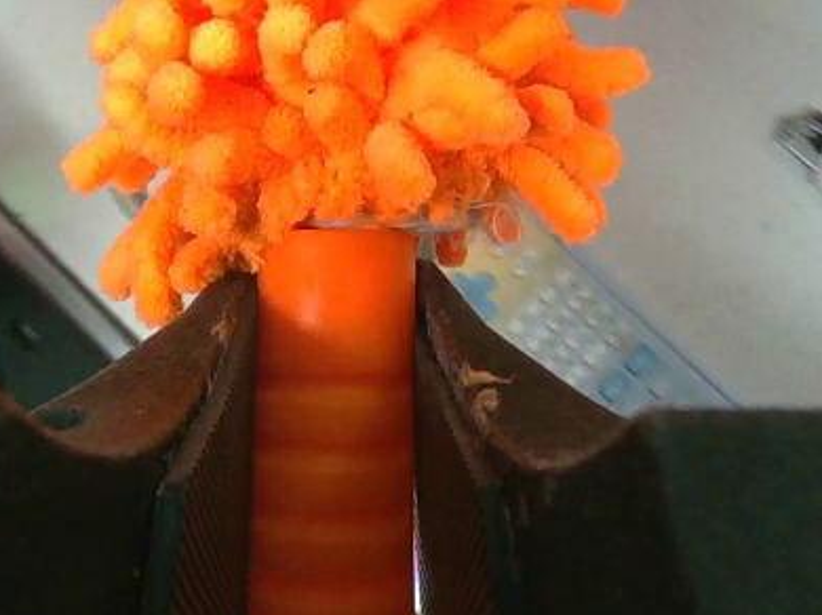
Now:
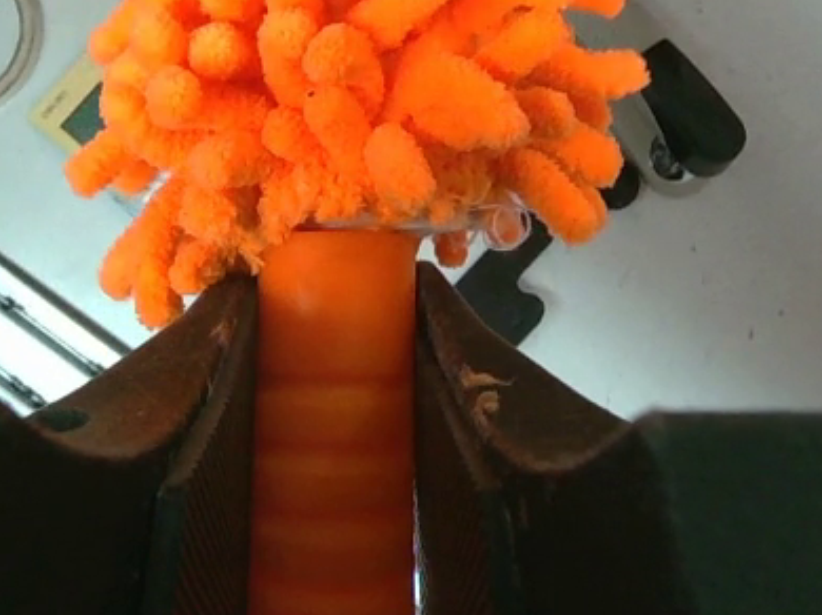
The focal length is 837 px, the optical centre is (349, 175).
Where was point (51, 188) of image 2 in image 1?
hidden
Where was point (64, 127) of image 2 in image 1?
hidden
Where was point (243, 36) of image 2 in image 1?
moved
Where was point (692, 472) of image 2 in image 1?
on the gripper
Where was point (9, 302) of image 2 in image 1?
hidden
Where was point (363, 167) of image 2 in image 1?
moved
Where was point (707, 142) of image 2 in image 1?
out of view
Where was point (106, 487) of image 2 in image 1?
on the gripper
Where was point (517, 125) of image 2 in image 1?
moved
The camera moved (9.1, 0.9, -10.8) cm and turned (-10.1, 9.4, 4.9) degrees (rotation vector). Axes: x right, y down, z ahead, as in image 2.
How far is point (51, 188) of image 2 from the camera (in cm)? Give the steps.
Match in image 1: hidden, so can't triangulate
Estimated depth ~ 43.5 cm
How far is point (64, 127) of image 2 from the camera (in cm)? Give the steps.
Match in image 1: hidden, so can't triangulate
Estimated depth ~ 42.5 cm
